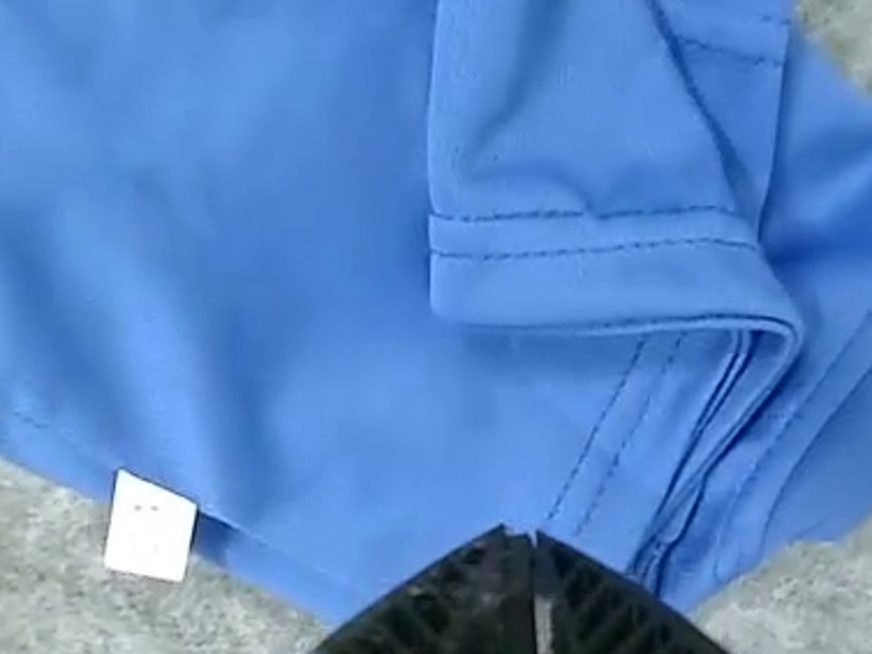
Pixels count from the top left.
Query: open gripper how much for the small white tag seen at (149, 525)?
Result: 1.6 cm
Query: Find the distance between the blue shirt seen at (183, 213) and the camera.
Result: 19.0 cm
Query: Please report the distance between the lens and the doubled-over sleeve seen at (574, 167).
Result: 17.9 cm
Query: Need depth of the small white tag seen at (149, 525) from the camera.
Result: 20.8 cm
